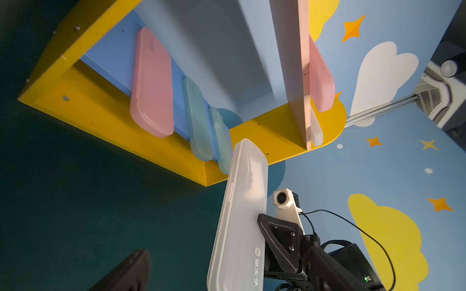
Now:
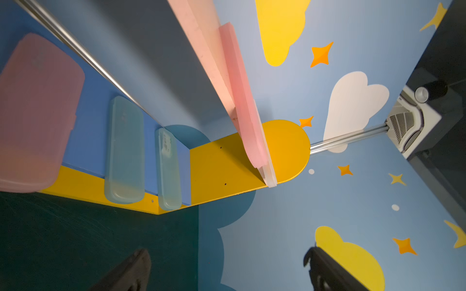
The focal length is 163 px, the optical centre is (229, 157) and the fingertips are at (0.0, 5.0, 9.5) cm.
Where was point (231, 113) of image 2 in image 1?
[304, 68]
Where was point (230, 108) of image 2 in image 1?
[305, 63]
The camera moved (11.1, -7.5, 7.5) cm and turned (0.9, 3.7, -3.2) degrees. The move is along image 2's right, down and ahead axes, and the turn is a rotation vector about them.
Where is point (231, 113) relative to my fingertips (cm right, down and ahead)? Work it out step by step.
Match in image 1: (304, 68)
Lens distortion: small
Corrected for the turn = (304, 68) rotated by (-0.9, -3.7, 3.2) degrees = (296, 78)
Parallax in x = 296 - 231 = 65 px
Pixels from centre = 296 - 229 = 67 px
Depth = (focal length · move right - pixels from centre · move ahead) / parallax = (163 · 11.1 - 67 · 7.5) / 65 = (1809.3 - 502.5) / 65 = 1306.8 / 65 = 20.1 cm
Right of the camera ≈ 0.2 cm
Down from the camera ≈ -5.1 cm
Offset = (right, down, depth) - fingertips = (0.2, -5.1, 20.1) - (0.0, 5.0, 9.5) = (0.2, -10.1, 10.6) cm
Between the fingers? no
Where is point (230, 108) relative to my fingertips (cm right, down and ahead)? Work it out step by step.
Match in image 1: (305, 63)
Lens distortion: small
Corrected for the turn = (305, 63) rotated by (-0.9, -3.7, 3.2) degrees = (297, 73)
Parallax in x = 297 - 230 = 67 px
Pixels from centre = 297 - 229 = 68 px
Depth = (focal length · move right - pixels from centre · move ahead) / parallax = (163 · 11.1 - 68 · 7.5) / 67 = (1809.3 - 510) / 67 = 1299.3 / 67 = 19.4 cm
Right of the camera ≈ 0.0 cm
Down from the camera ≈ -5.5 cm
Offset = (right, down, depth) - fingertips = (0.0, -5.5, 19.4) - (0.0, 5.0, 9.5) = (0.0, -10.5, 9.9) cm
Between the fingers? no
